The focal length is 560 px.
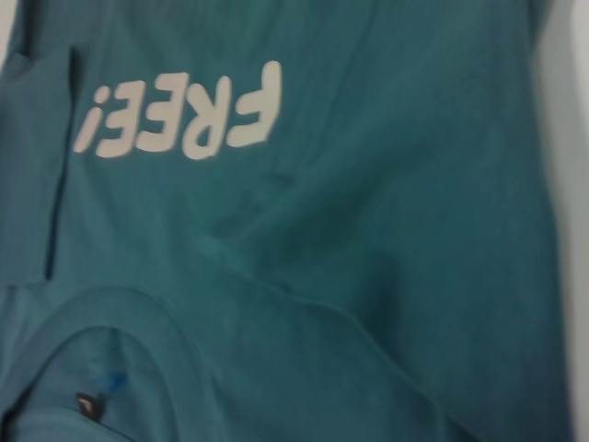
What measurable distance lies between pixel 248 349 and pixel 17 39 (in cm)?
37.8

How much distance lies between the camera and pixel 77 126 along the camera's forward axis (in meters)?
0.40

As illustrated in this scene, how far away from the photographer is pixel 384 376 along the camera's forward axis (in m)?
0.23

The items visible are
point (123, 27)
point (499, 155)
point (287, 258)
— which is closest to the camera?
point (499, 155)

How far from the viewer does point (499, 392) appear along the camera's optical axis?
201mm

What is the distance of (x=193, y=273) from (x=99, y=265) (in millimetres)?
80

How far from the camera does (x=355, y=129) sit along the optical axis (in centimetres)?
26.5

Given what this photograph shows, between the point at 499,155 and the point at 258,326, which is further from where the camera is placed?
the point at 258,326

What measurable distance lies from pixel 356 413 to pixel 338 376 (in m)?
0.02

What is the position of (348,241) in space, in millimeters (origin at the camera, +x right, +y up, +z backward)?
(22, -8, -248)

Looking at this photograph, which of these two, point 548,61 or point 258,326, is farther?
point 258,326

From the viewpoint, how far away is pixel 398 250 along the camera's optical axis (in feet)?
0.77

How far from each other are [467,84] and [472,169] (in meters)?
0.04

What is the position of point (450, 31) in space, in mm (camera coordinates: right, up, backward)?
(67, 85, -249)

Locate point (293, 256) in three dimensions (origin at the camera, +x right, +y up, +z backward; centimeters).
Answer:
(-0.3, -1.5, -26.2)

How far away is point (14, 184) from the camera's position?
0.42m

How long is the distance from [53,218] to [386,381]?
10.50 inches

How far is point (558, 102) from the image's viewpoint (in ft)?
0.72

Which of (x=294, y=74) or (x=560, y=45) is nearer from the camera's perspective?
(x=560, y=45)

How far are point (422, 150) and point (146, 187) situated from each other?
17.9cm

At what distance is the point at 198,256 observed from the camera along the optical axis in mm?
300

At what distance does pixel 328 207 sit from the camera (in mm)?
256

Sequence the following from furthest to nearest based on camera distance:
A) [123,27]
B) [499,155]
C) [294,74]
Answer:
[123,27], [294,74], [499,155]
